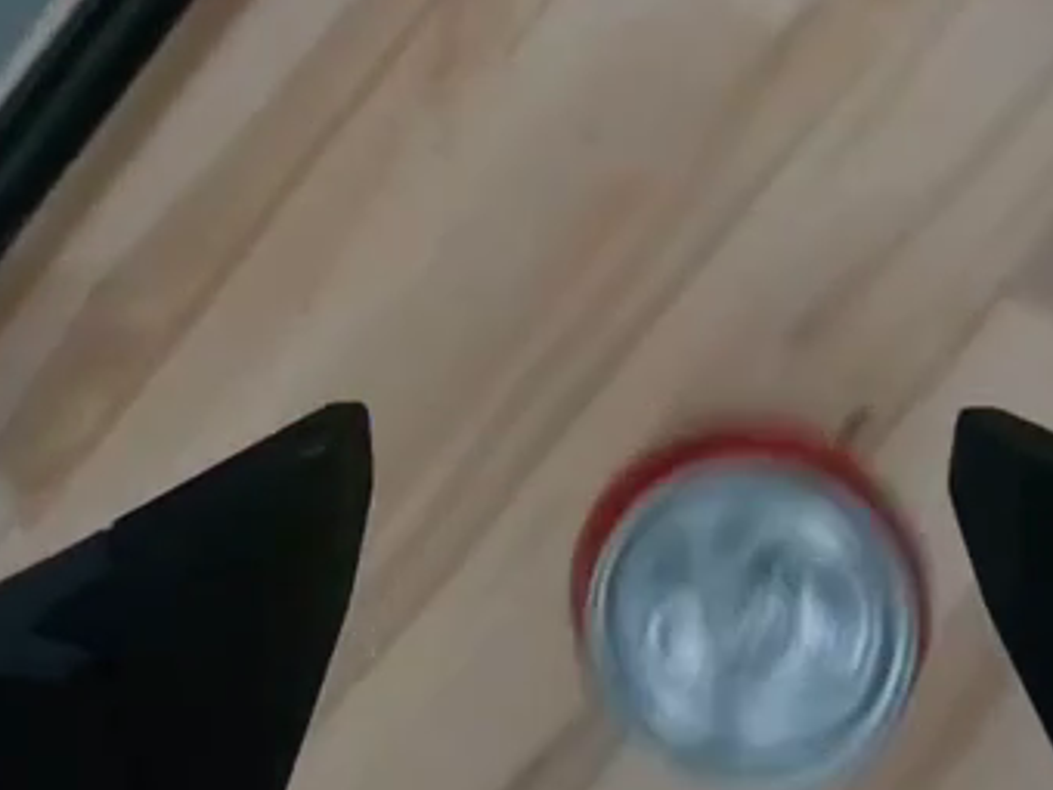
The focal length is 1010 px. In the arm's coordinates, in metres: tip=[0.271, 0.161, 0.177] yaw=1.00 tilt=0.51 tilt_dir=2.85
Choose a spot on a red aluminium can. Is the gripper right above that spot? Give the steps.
Red aluminium can: at (747, 583)
Going straight down, the gripper lands at: (697, 444)
Offset right in the image ~ 0.007 m
Offset up in the image ~ -0.023 m
Image right, in the arm's axes = (cos(yaw), sin(yaw)) = (cos(1.00), sin(1.00)) = (0.540, 0.841)
Image up, in the arm's axes = (-sin(yaw), cos(yaw)) = (-0.841, 0.540)
Move = offset right * image right + offset up * image up = 0.007 * (0.540, 0.841) + (-0.023) * (-0.841, 0.540) = (0.023, -0.007) m
New position = tip + move = (0.271, 0.161) + (0.023, -0.007) = (0.294, 0.154) m
Length of the move = sqrt(0.023**2 + (-0.007)**2) = 0.024 m
Lined up (within 0.02 m)? 0.024 >= 0.02, so no
